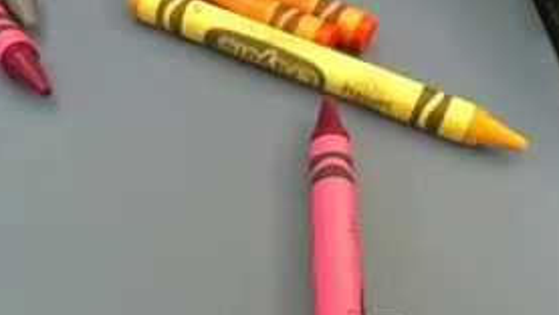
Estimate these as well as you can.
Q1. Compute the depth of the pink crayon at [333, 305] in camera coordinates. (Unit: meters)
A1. 0.103 m

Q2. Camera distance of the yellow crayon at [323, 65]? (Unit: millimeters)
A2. 143 mm

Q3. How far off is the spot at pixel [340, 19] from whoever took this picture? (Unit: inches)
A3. 6.0 in

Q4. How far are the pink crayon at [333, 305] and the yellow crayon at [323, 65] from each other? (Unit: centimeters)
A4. 5.9 cm

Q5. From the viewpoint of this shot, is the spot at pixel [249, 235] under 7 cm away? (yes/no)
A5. no

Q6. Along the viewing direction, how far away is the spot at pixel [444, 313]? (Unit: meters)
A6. 0.117 m

